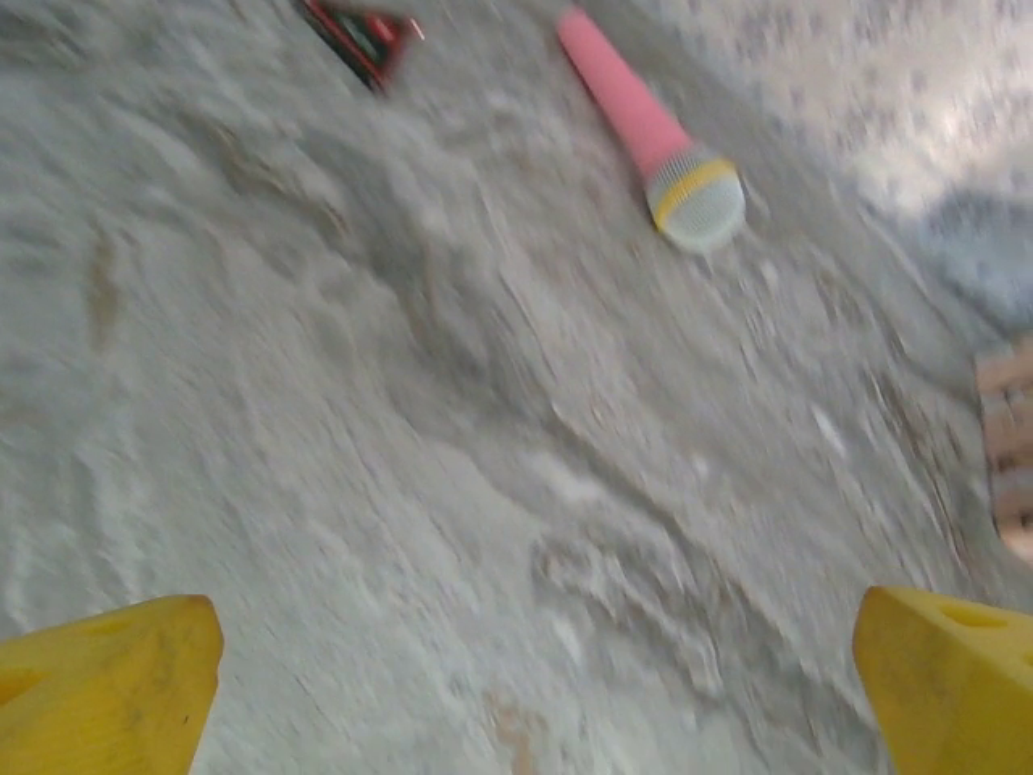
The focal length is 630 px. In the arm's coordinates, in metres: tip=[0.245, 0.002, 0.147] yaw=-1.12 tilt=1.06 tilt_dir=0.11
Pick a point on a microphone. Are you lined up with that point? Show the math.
Microphone: pixel (654, 136)
Where the gripper would land if lowered straight down: (302, 681)
Gap right in the picture ≈ 0.140 m
Gap up in the picture ≈ 0.287 m
Picture right, in the arm's axes = (cos(yaw), sin(yaw)) = (cos(-1.12), sin(-1.12)) = (0.436, -0.900)
Picture up, in the arm's axes = (-sin(yaw), cos(yaw)) = (0.900, 0.436)
Move = gap right · picture right + gap up · picture up = 0.140 · (0.436, -0.900) + 0.287 · (0.900, 0.436) = (0.319, -0.001) m
Goal = tip + move = (0.245, 0.002) + (0.319, -0.001) = (0.564, 0.001) m
Length of the move = √(0.319² + (-0.001)²) = 0.319 m
Lined up (within 0.02 m)? 0.319 ≥ 0.02, so no
